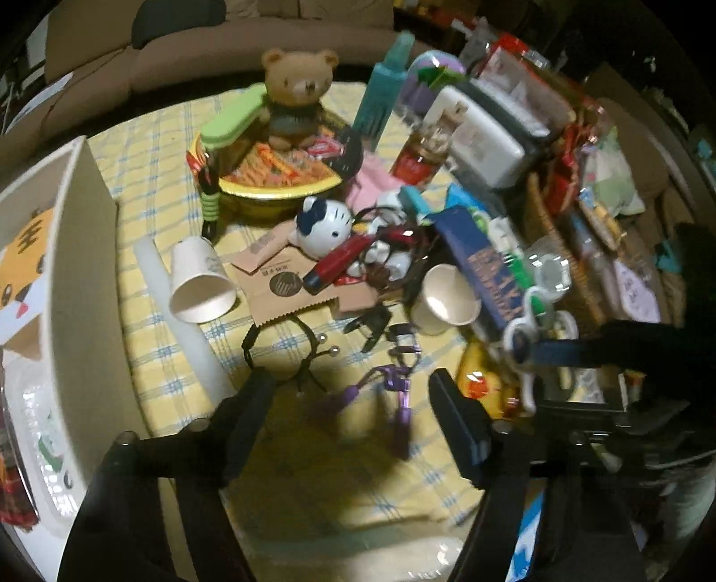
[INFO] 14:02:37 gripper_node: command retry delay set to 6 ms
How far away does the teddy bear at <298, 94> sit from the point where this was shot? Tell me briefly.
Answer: Estimated at 164 millimetres.
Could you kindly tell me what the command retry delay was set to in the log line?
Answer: The command retry delay was set to 6 ms.
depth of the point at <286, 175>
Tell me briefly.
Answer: Maybe 204 millimetres.
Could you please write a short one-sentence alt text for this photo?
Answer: A robot gripper reaches over a cluttered table holding a toy bear, paper cups, scissors and many other small items.
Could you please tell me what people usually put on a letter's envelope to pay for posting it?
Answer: A postage stamp
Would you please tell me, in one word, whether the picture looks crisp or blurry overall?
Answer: Blurry
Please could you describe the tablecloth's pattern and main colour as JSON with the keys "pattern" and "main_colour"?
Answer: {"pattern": "checked", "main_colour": "yellow"}
